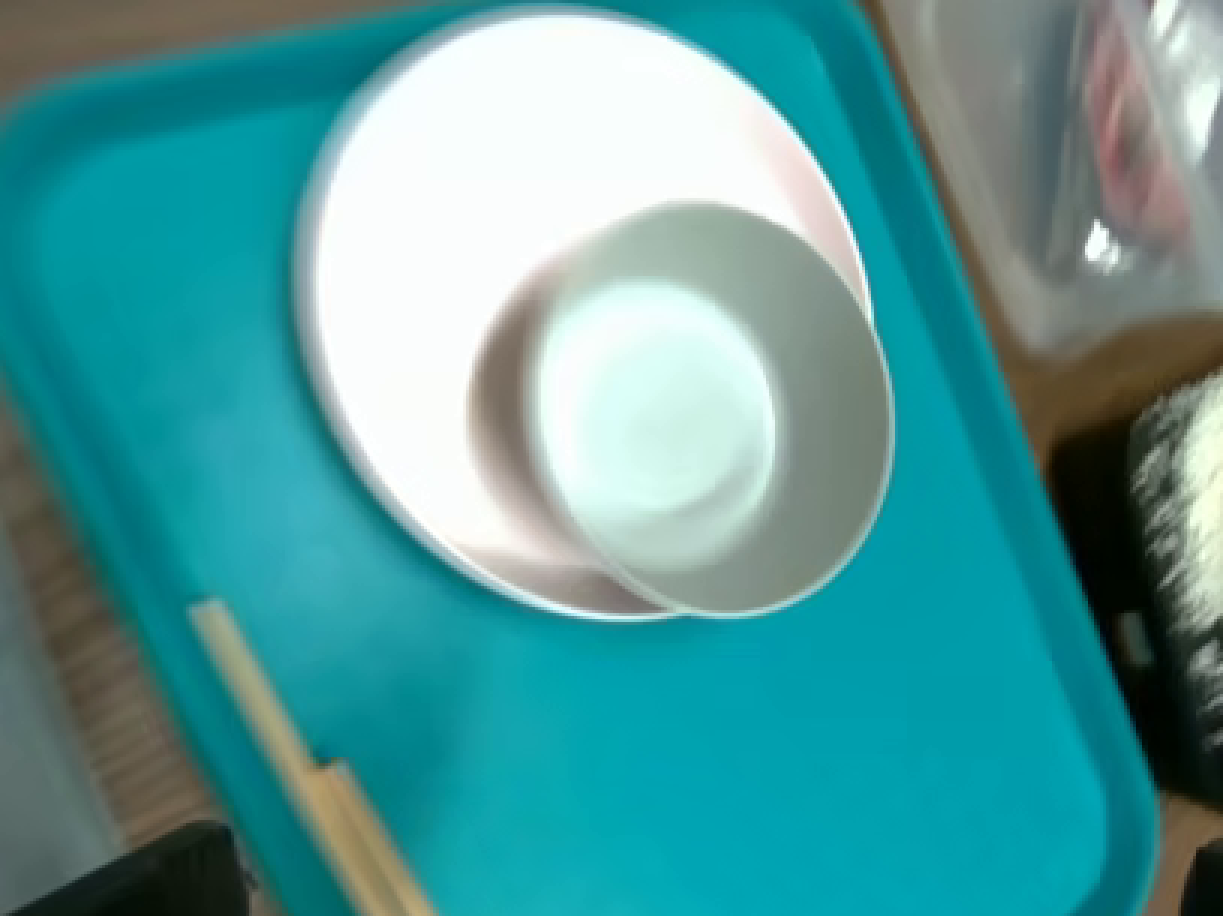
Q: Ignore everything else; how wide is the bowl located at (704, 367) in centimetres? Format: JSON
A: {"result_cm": 11.5}
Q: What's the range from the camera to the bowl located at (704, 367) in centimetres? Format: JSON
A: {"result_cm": 32.7}
